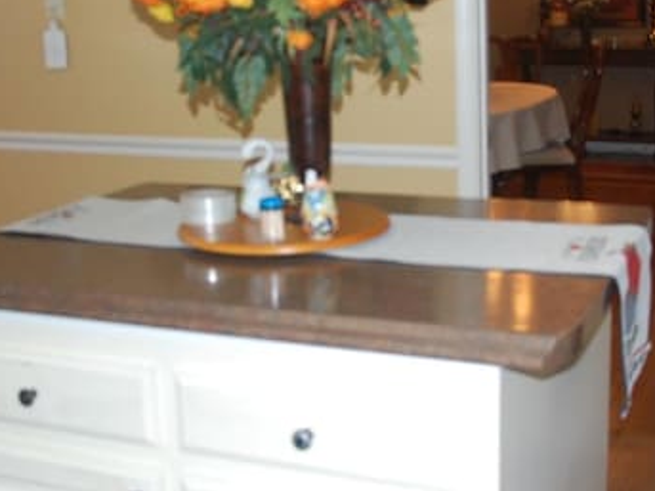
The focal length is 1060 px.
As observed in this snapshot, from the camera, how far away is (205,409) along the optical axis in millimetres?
1729

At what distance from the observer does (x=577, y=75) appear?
894 cm

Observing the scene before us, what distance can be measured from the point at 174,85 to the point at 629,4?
617 cm

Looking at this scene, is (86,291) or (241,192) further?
(241,192)

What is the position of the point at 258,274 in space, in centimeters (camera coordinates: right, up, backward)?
(-12, -5, -181)

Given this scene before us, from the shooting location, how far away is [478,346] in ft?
4.87

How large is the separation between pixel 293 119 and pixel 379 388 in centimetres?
58

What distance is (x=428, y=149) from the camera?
326 cm

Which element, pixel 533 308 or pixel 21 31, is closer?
pixel 533 308

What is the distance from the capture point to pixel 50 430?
6.18ft

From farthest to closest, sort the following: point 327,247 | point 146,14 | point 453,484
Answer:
point 146,14 > point 327,247 > point 453,484

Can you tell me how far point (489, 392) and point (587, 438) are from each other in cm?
64

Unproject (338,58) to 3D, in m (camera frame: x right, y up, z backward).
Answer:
(0.02, 0.34, -1.94)

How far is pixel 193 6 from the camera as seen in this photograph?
174 cm

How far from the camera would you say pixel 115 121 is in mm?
3698

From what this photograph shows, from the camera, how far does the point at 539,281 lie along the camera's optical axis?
171cm

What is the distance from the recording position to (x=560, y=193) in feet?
22.7

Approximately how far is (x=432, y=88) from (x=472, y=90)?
5.0 inches

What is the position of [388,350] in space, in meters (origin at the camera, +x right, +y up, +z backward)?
(0.09, -0.15, -1.55)

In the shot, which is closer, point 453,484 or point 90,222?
point 453,484

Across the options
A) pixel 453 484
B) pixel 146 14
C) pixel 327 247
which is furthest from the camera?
pixel 146 14

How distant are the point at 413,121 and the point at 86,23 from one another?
1.22 meters

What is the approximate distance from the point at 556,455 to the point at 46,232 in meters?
1.07
